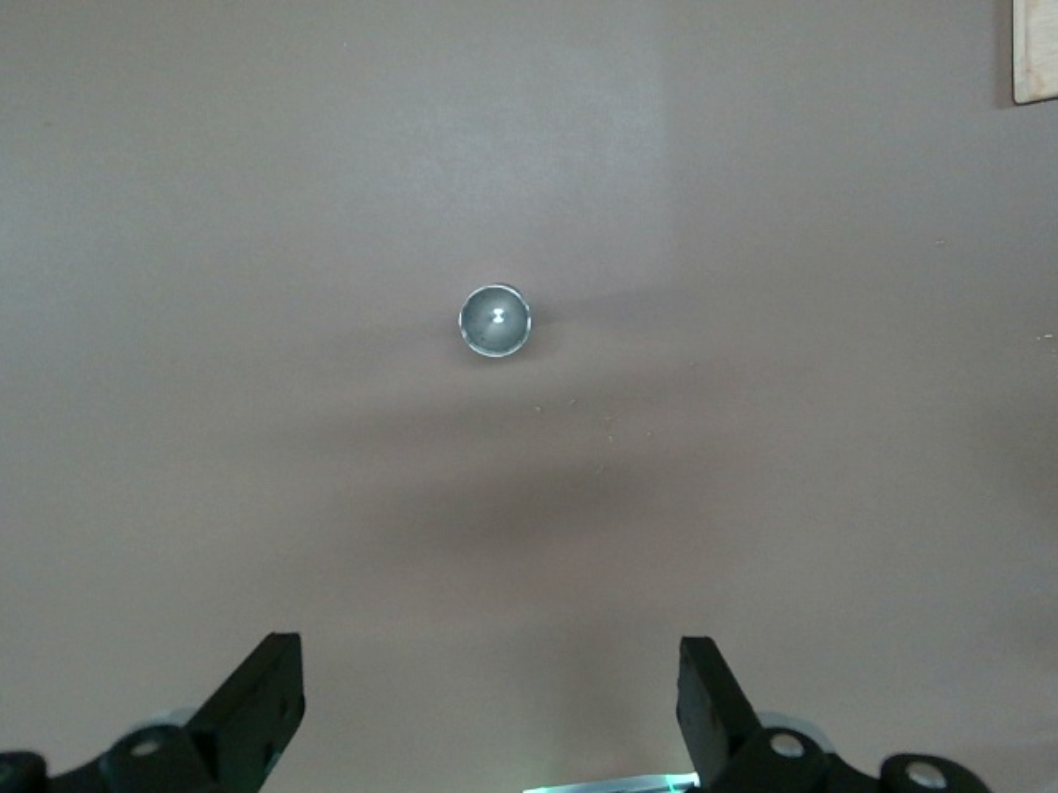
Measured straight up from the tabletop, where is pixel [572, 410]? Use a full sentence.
Pixel [572, 410] is 0 millimetres above the tabletop.
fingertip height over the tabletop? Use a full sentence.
To bring its tips level with the tabletop, the hand must descend 395 millimetres.
